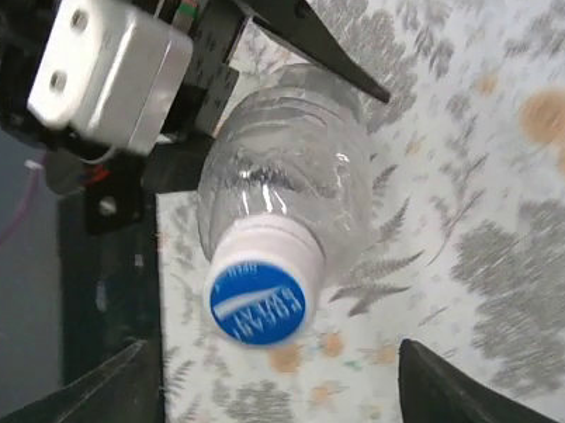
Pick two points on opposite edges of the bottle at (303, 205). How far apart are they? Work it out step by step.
True span ≈ 6.0 cm
Edges: (197, 205), (371, 205)
Apparent span = 371 − 197 = 174 px
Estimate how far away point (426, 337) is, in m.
0.39
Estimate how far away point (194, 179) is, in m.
0.25
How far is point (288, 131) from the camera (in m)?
0.18
